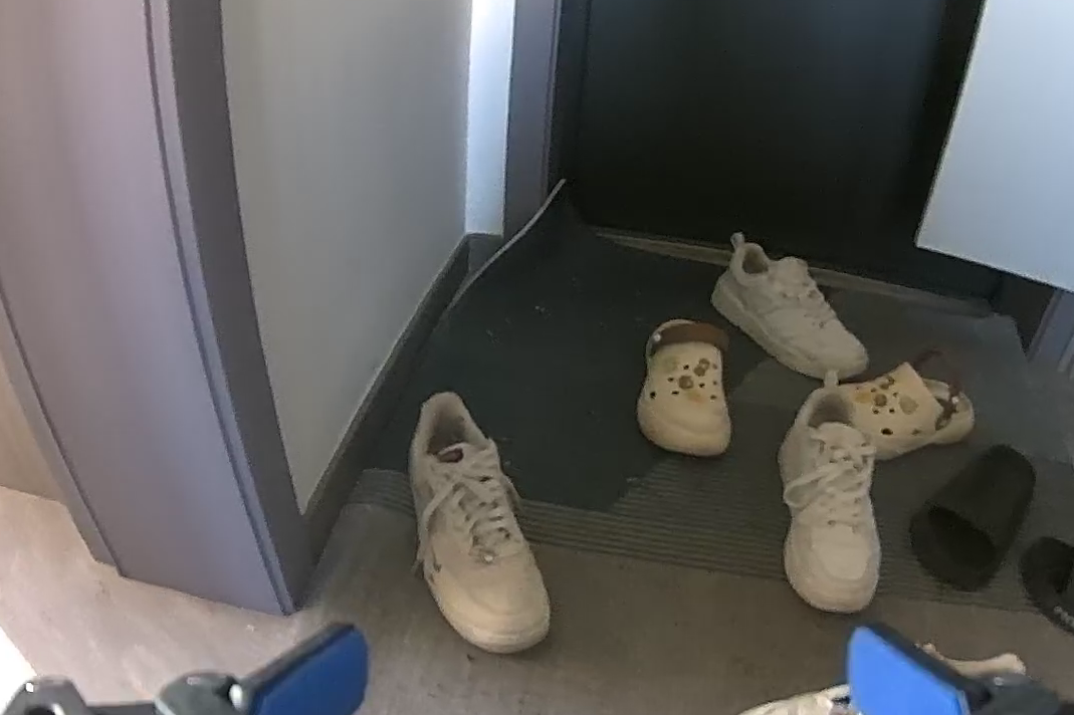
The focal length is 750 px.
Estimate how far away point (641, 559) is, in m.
0.79
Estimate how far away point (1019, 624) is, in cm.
76.7
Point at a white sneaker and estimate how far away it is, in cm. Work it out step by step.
Position in the image: (480, 569)
Opposite edges: (418, 541), (513, 511)
Size in the image = √((513 - 418)² + (541 - 511)²) = 100 px
True size ≈ 9.9 cm
Depth = focal length × true size / size in the image = 750 × 9.9 / 100 = 74.2 cm
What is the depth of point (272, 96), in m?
0.48
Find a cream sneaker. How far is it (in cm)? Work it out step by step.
Position in the image: (827, 460)
Opposite edges: (785, 501), (869, 497)
Size in the image = √((869 - 785)² + (501 - 497)²) = 84 px
True size ≈ 9.3 cm
Depth = focal length × true size / size in the image = 750 × 9.3 / 84 = 83.0 cm
